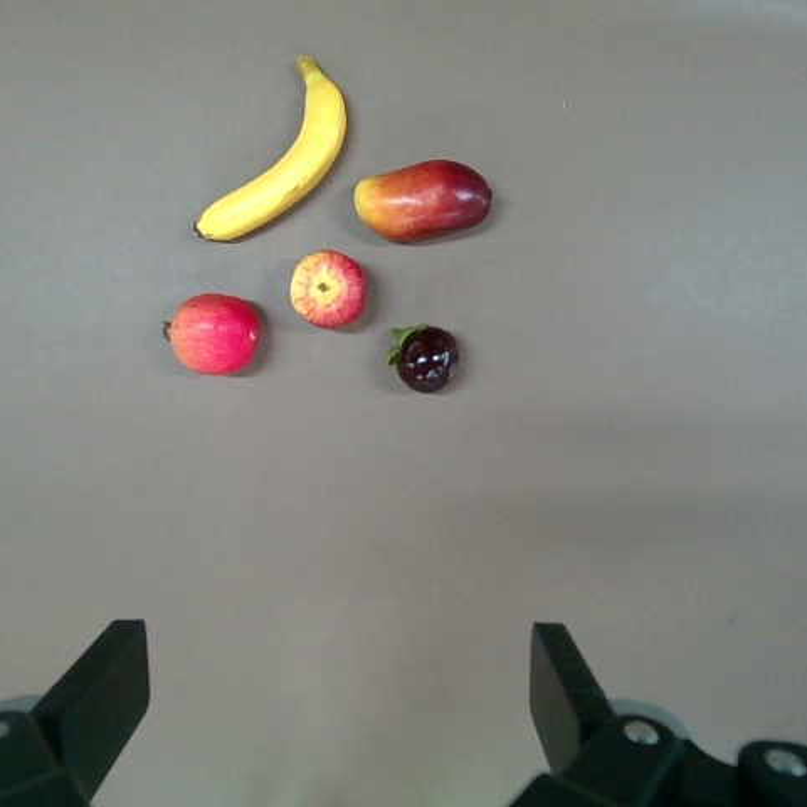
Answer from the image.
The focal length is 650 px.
The dark purple fruit is the target. How far do I shift sideways and vertically to align? Roughly is fine.
right: 2 in; up: 3 in

what's the in-plane offset to the apple from the tool tip's line
Roughly is fine.
left: 1 in; up: 5 in

Quick check: fingertips to the apple, along the approach axis, how far? Roughly is fine.
16 in

How much more forward travel do the fingers need to be level with the dark purple fruit? Roughly is fine.
17 in

